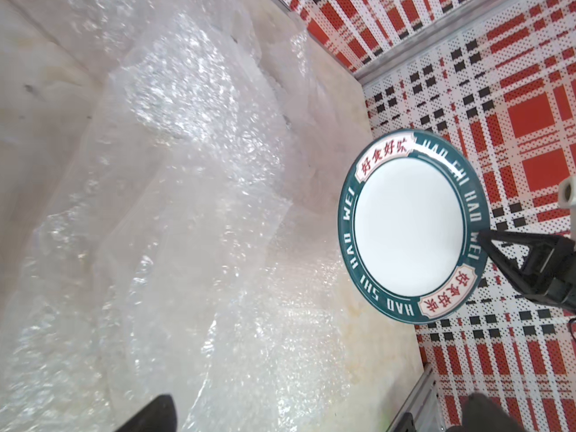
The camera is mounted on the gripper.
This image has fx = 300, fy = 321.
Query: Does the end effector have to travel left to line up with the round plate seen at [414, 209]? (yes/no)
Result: no
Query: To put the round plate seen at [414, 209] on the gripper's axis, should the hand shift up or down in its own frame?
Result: down
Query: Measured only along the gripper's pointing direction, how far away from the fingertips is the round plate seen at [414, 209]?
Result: 24.9 centimeters
